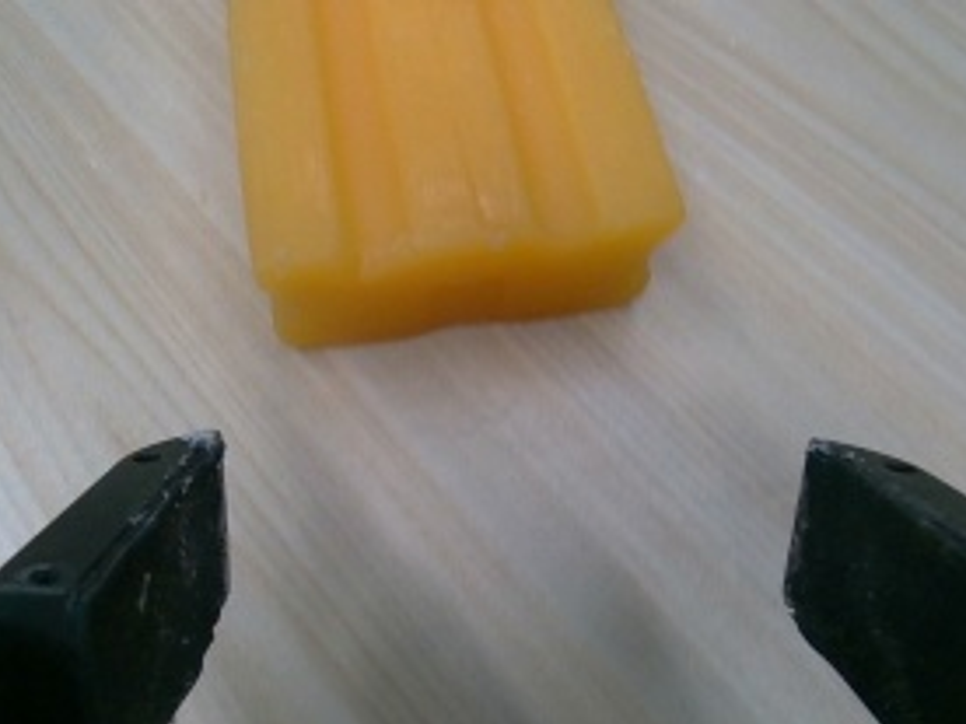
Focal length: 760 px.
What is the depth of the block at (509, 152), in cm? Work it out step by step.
Physical size ≈ 7.1 cm
Edge pixels: (243, 177), (658, 139)
Size in the image = sqrt((658 - 243)^2 + (177 - 139)^2) = 417 px
Depth = focal length * physical size / size in the image = 760 * 7.1 / 417 = 12.9 cm
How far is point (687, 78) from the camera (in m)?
0.17
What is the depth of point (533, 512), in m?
0.14
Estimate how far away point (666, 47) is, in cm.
17.6
